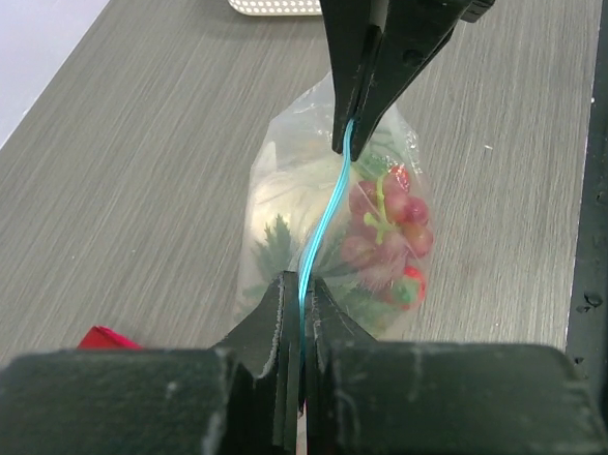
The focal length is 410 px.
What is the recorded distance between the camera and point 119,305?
0.425 meters

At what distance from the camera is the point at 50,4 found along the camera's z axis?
22.39 inches

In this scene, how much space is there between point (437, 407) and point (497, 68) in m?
0.542

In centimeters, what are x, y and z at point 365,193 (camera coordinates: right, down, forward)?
(3.6, -2.0, 24.0)

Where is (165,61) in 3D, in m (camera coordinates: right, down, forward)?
(-0.195, -0.233, 0.573)

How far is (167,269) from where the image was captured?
1.425 feet

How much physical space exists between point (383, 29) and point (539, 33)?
471 mm

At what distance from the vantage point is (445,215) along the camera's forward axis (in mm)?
413

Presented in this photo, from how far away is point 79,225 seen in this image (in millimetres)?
475

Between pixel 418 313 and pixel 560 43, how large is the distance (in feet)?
1.247

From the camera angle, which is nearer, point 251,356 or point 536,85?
point 251,356

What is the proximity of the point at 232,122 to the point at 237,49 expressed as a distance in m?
0.128

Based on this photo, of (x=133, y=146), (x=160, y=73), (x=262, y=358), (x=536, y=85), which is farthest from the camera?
(x=160, y=73)

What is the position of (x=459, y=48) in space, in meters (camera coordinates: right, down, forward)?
(0.194, -0.224, 0.504)

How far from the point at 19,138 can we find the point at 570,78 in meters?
0.700

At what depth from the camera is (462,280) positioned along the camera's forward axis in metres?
0.382

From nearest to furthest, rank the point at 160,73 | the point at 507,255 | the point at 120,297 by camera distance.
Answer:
the point at 507,255 → the point at 120,297 → the point at 160,73

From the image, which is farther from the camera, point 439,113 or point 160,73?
point 160,73

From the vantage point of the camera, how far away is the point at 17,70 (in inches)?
21.53

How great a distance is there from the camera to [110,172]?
1.651 feet

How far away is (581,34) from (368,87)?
0.474 meters

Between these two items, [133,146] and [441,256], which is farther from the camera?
[133,146]

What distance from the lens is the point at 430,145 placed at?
0.451 metres
